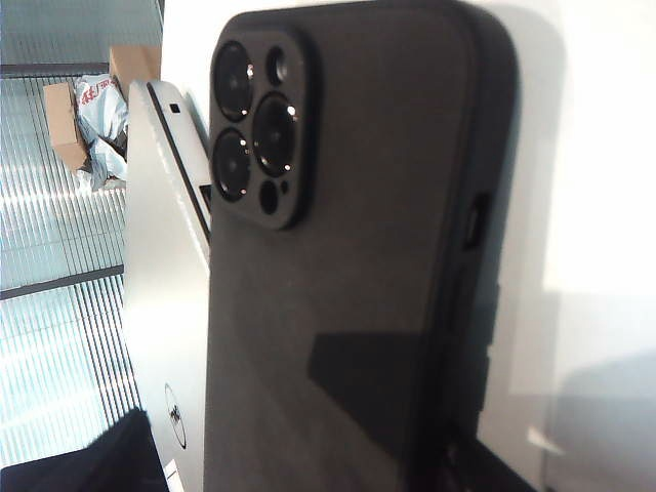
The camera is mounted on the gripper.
Input: please estimate depth for the spot at pixel x=48, y=64
Output: The spot at pixel x=48, y=64 sits about 2014 millimeters away.
Input: Tell me the distance from the viewpoint to the spot at pixel x=236, y=52.
Output: It's 99 millimeters away.
Input: Which of the two, the spot at pixel x=162, y=462 or the spot at pixel x=387, y=387, is further from the camera?
Output: My answer is the spot at pixel x=162, y=462.
Input: Distance from camera to the spot at pixel x=560, y=427: does it exceed 200 millimeters?
Output: No.
